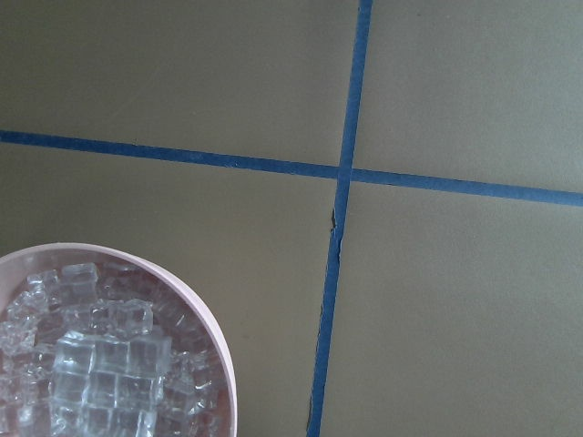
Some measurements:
**Tell me how far into the scene the spot at 200,204 sits, measured from the camera. Round it.**
~34 centimeters

**Which is nearest the camera out of the spot at 69,410 and the spot at 492,25?**
the spot at 69,410

**Looking at this photo, what's the depth of the spot at 444,228? Round it.**
~33 centimeters

**what is distance of the spot at 560,290 to the camera
Round it.**
~33 centimeters

**Tell me the distance from the camera to the spot at 502,391. Round it.**
~33 centimeters

**What's the camera's distance to the spot at 295,95? Round it.**
~34 centimeters

